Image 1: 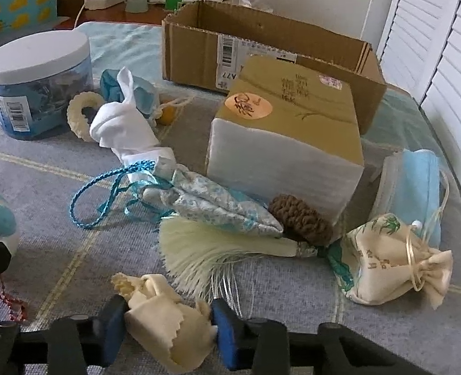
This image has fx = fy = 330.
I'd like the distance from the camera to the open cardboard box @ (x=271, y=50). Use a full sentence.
Relative to the camera, the open cardboard box @ (x=271, y=50) sits at a depth of 11.4 in.
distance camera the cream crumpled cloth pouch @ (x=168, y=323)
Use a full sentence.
The distance from the camera to the cream crumpled cloth pouch @ (x=168, y=323) comes out to 4.4 in.
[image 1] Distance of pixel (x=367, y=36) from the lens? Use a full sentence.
The estimated depth of pixel (x=367, y=36) from the camera is 34.7 in.
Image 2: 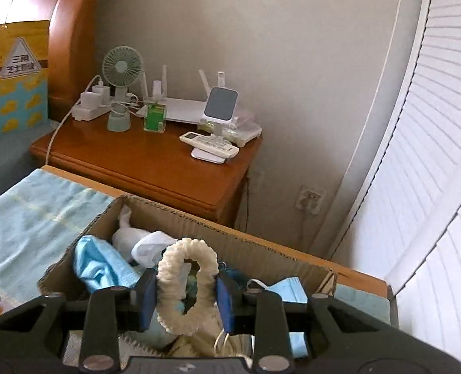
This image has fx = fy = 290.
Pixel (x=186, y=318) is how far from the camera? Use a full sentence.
The photo places pixel (x=186, y=318) at a depth of 5.4 in.
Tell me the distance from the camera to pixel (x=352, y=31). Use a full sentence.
The depth of pixel (x=352, y=31) is 25.8 in.
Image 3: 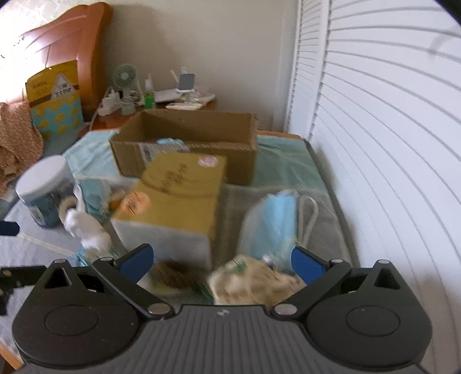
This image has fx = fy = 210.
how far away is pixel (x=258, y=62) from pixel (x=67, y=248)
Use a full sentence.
Going straight from pixel (x=67, y=248) to pixel (x=258, y=62) covers 37.4 in.
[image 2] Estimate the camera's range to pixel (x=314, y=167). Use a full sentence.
In camera coordinates, pixel (x=314, y=167) has a depth of 34.5 in.
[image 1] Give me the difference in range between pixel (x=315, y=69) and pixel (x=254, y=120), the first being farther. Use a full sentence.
Pixel (x=315, y=69) is farther from the camera than pixel (x=254, y=120) by 3.7 in.
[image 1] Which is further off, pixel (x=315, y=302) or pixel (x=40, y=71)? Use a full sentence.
As for pixel (x=315, y=302) and pixel (x=40, y=71), the farther away is pixel (x=40, y=71).
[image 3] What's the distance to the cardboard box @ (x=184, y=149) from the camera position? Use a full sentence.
The depth of the cardboard box @ (x=184, y=149) is 11.1 in.
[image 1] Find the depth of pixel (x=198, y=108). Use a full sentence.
Along the camera's viewing axis, pixel (x=198, y=108) is 12.2 in out.
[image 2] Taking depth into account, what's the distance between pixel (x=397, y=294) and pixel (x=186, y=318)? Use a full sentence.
Taking depth into account, pixel (x=397, y=294) and pixel (x=186, y=318) are 13.6 in apart.
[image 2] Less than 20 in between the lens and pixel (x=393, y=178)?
no
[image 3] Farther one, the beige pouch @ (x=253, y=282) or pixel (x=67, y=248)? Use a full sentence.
Ranking the beige pouch @ (x=253, y=282) and pixel (x=67, y=248) by depth, the farther comes out as pixel (x=67, y=248).
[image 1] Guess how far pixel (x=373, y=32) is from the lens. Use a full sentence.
The photo places pixel (x=373, y=32) at a depth of 34.1 in.
